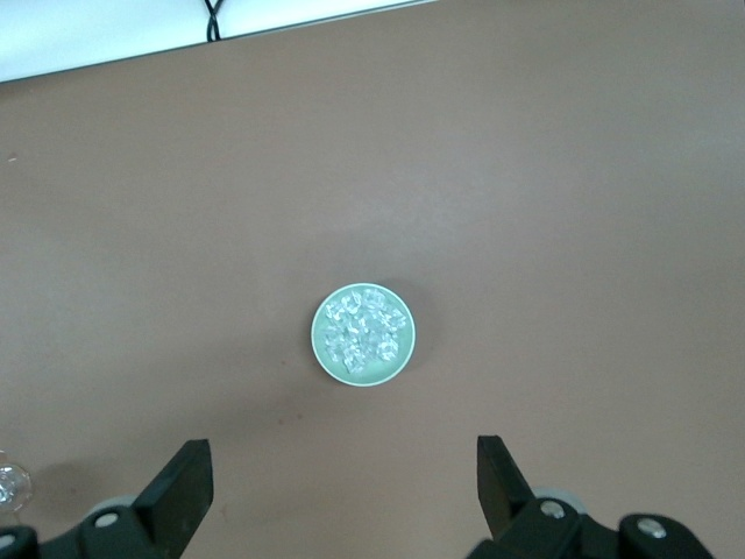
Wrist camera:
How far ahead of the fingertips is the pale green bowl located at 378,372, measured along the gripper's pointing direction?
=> It's 42.6 cm.
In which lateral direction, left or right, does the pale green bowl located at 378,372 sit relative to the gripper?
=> Hmm, right.
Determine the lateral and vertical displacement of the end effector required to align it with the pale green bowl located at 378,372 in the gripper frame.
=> Shift 2.0 cm right and 11.1 cm down.
